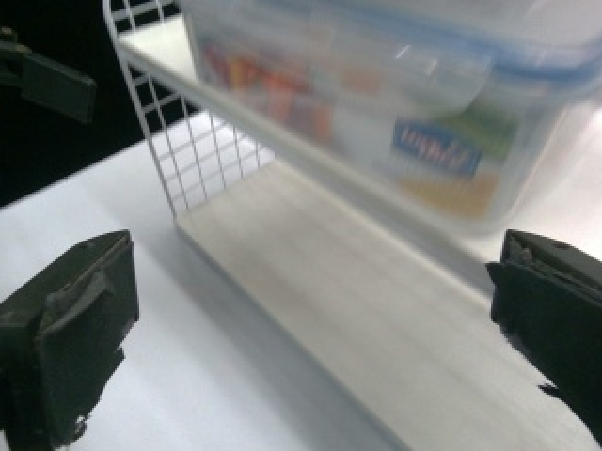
Operator: Of the two, point x=540, y=316 and point x=230, y=357, which is closest to the camera?
Robot: point x=540, y=316
Operator: how far away is point x=529, y=258 from the camera in this shot
Robot: 0.085 m
Operator: Which of these is closer to the viewer: point x=384, y=427 or point x=241, y=209?
Robot: point x=384, y=427
Operator: Please report the distance between the lens and point x=168, y=322.
Robot: 0.358 m
